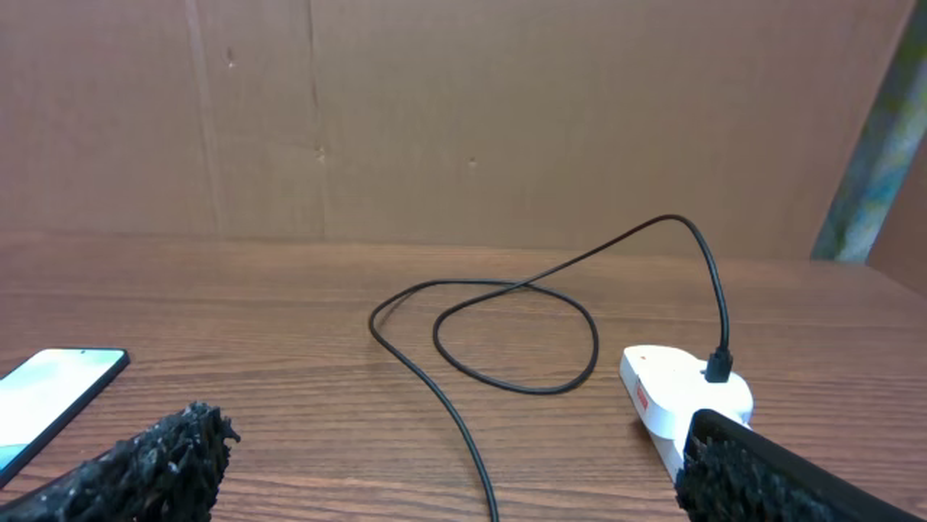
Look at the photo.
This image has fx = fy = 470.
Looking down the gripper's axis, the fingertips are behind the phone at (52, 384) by 20.7 cm.
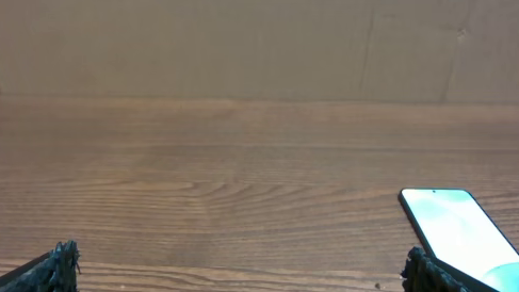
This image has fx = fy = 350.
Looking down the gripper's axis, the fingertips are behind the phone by 17.8 cm.
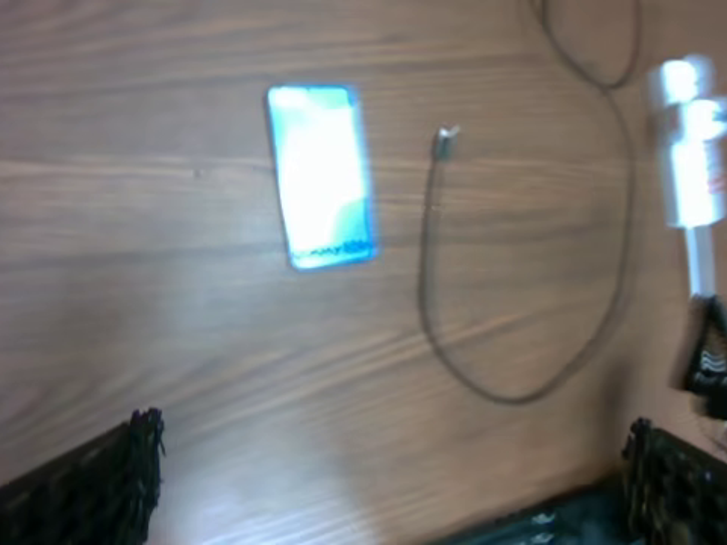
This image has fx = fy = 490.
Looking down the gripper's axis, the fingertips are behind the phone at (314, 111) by 37.7 cm.
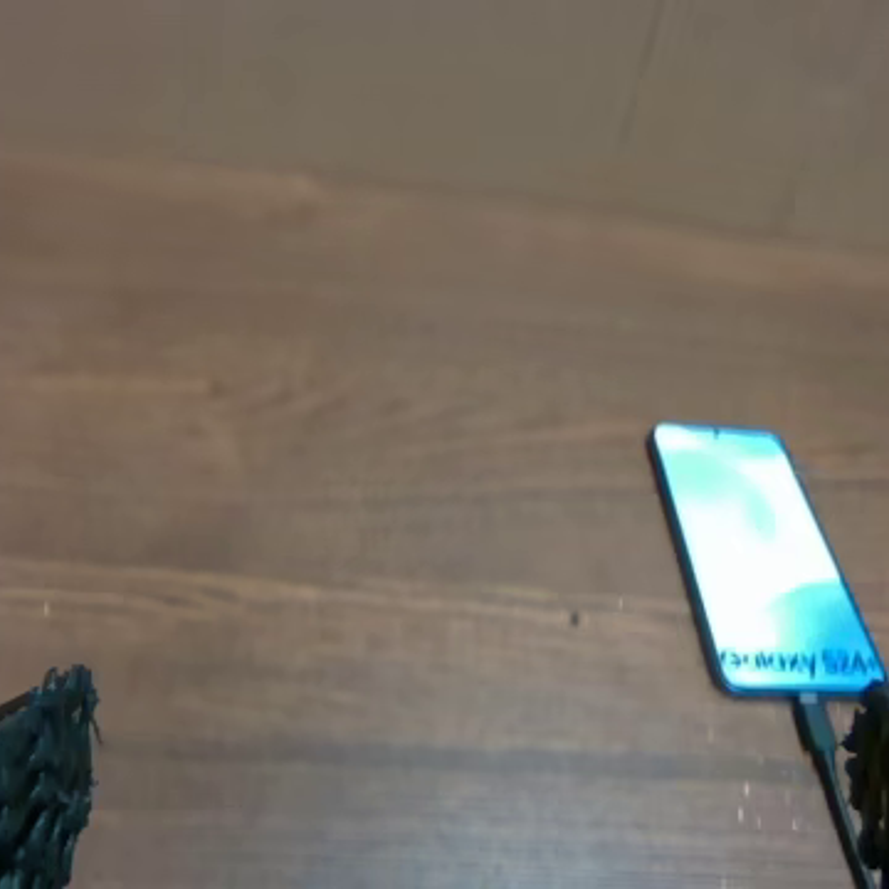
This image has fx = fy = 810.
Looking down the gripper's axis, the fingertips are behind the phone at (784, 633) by 20.0 cm.
